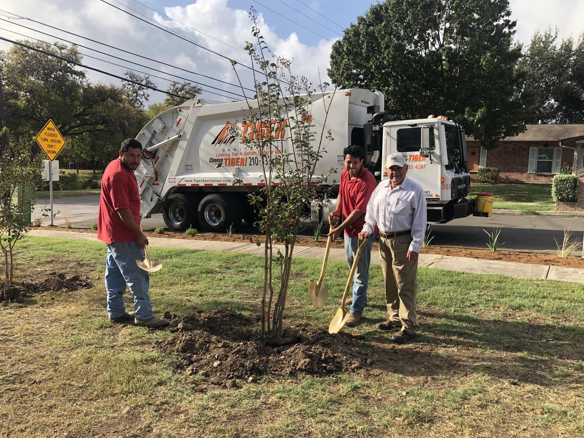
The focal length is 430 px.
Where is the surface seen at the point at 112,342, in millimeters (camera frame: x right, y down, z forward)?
(-1699, 1167, 4103)

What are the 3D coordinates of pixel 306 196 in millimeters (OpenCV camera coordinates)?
(127, -194, 3748)

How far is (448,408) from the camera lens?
2.98 m

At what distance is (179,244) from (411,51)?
15.4 m

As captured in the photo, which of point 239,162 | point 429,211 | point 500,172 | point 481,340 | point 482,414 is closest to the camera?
point 482,414

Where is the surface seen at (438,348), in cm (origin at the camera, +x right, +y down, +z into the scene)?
(135, 119, 402)

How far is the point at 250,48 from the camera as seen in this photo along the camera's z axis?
11.7ft

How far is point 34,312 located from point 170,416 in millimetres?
3040

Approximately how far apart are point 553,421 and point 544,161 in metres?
29.7

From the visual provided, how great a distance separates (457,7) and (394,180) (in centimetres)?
1870

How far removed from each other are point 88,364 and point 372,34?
20.1 meters

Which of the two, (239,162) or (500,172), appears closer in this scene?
(239,162)

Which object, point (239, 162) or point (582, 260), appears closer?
point (582, 260)

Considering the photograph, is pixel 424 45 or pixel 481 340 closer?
pixel 481 340

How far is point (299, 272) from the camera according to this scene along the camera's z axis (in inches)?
270

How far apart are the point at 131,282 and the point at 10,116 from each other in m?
29.4

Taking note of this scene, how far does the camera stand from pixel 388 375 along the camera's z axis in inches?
137

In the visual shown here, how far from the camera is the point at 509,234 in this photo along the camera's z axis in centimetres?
1067

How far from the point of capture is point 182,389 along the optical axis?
3.24 m

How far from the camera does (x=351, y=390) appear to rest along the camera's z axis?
3.24m

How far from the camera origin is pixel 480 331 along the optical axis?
438cm

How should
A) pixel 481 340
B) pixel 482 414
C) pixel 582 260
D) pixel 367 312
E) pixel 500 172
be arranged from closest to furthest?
pixel 482 414 < pixel 481 340 < pixel 367 312 < pixel 582 260 < pixel 500 172

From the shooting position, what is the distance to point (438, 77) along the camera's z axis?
66.0 feet
